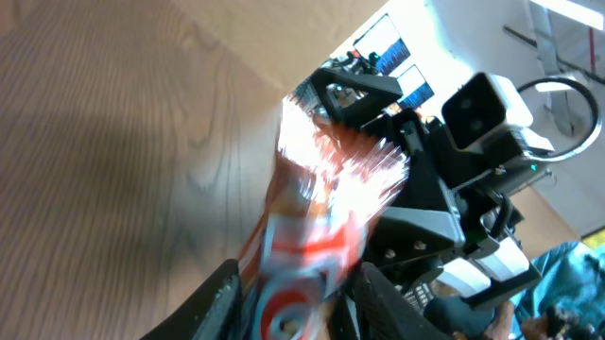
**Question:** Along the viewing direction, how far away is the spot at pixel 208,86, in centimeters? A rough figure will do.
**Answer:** Roughly 52 cm from the viewpoint.

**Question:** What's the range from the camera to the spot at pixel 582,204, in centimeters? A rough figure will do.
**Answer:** The depth is 350 cm.

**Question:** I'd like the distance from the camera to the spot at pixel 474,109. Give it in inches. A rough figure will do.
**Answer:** It's about 8 in away.

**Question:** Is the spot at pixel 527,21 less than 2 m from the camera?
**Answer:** no

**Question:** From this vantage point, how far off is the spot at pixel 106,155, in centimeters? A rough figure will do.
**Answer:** Approximately 27 cm.

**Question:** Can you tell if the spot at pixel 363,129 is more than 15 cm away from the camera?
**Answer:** yes

